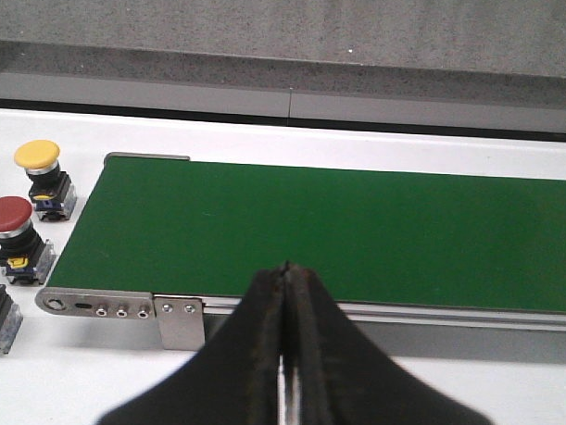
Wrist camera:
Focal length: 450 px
How far into the scene is pixel column 105, row 338, counting from the camera, in cm?
Answer:
36.9 cm.
Depth to pixel column 556, row 108, please. In cm, please.
Answer:
56.6 cm.
Tell me the distance between pixel column 96, row 176 and pixel column 386, row 330. In cm, please.
Answer:
34.5 cm.
How much farther off is pixel column 96, row 176 than pixel column 104, row 334, in cm?
Answer:
13.2 cm.
Can you tell how far pixel column 132, row 403 is from the camera, in cm?
Answer:
6.2 cm.
